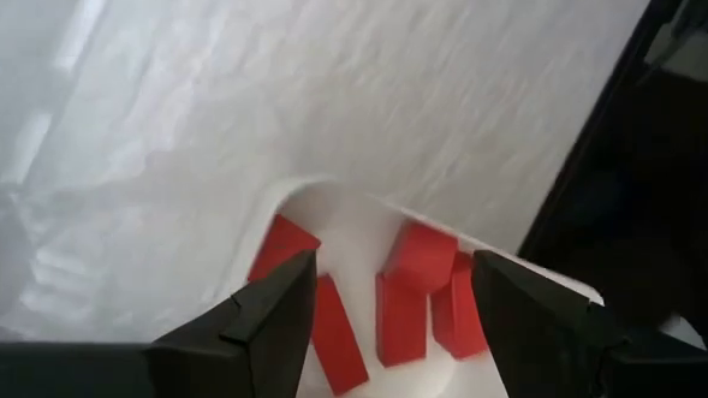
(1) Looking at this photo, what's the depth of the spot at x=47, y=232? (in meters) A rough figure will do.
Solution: 0.19m.
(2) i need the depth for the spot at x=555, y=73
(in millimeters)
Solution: 272mm.
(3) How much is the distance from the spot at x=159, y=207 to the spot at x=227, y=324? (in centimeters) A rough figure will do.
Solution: 17cm.
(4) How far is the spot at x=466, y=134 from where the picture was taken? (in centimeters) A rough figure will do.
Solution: 26cm.
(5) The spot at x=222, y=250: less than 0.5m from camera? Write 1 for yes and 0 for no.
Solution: 1
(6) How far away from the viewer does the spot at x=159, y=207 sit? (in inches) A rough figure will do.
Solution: 8in.
